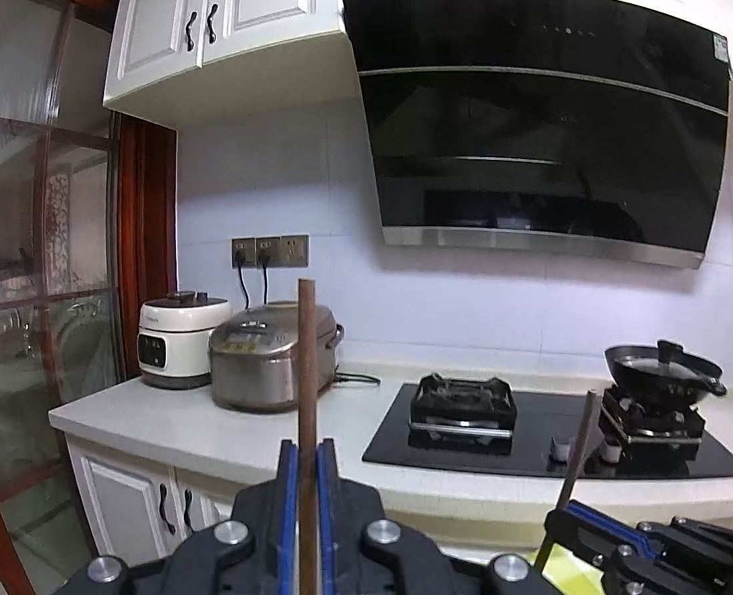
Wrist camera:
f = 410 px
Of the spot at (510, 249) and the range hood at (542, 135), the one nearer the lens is the range hood at (542, 135).
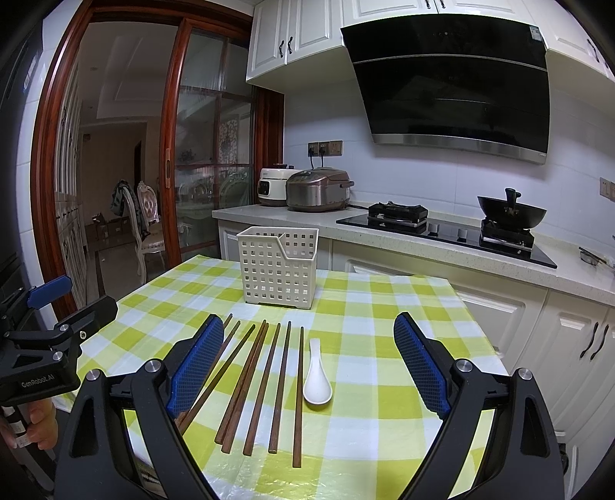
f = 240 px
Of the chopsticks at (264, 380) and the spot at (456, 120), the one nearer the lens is the chopsticks at (264, 380).
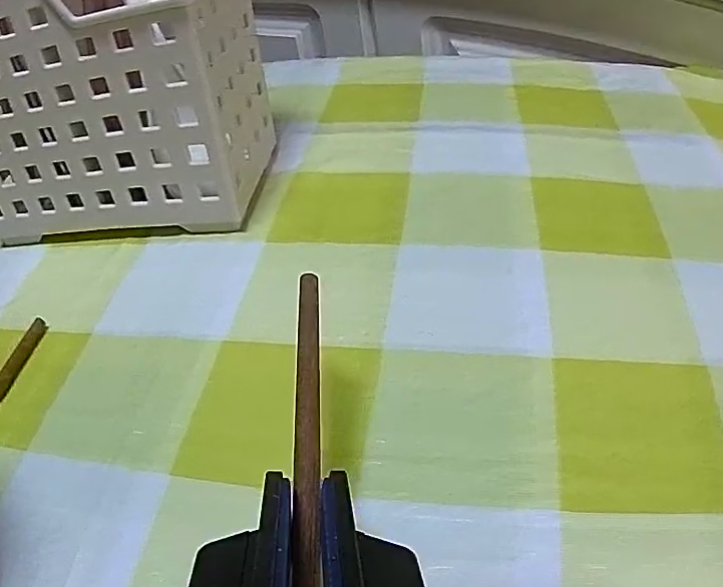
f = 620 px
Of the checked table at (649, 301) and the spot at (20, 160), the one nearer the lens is the checked table at (649, 301).
